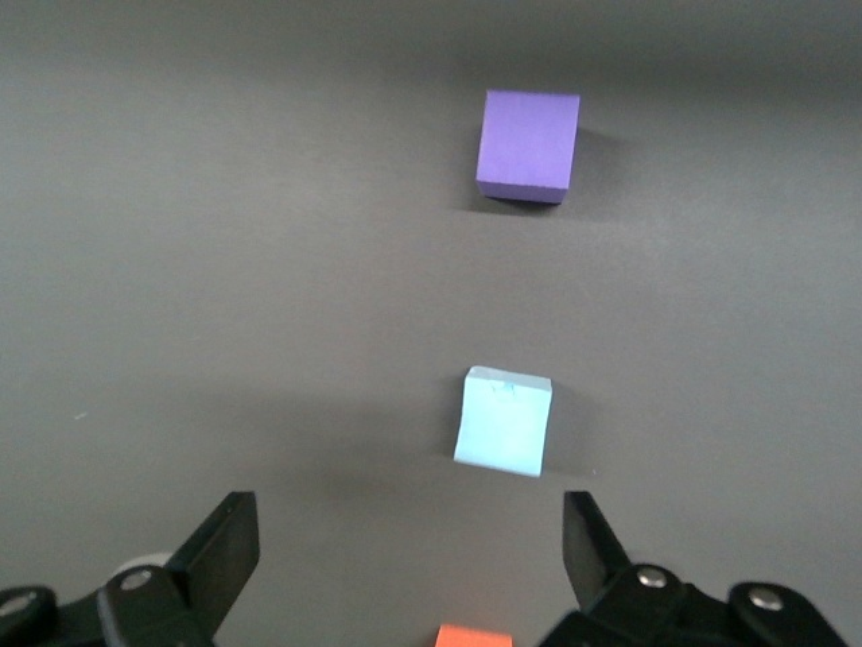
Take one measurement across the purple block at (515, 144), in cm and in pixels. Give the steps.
Actual span ≈ 6.2 cm
Edges: (480, 141), (574, 151)
Span in pixels = sqrt((574 - 480)^2 + (151 - 141)^2) = 95 px
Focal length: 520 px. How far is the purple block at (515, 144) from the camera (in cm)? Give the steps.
Distance = focal length * actual span / span in pixels = 520 * 6.2 / 95 = 33.9 cm
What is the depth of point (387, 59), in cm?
41.6
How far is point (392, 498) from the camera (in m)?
0.435
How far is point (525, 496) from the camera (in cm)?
41.6
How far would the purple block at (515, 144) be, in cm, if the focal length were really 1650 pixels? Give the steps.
Distance = focal length * actual span / span in pixels = 1650 * 6.2 / 95 = 107.7 cm
